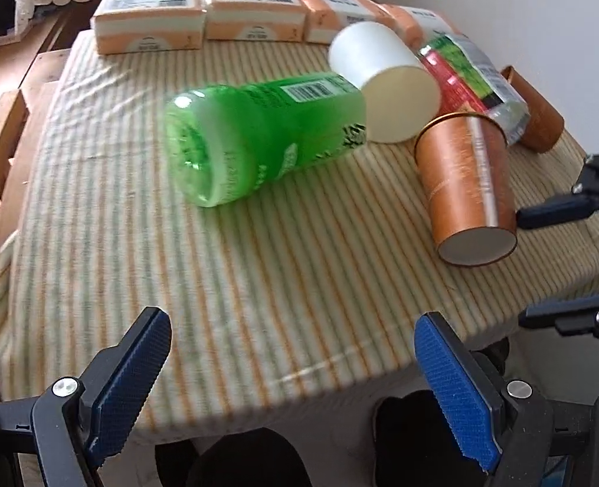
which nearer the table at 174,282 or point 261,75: table at 174,282
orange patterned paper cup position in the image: 469,186
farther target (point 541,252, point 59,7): point 59,7
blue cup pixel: Not visible
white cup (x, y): 386,86
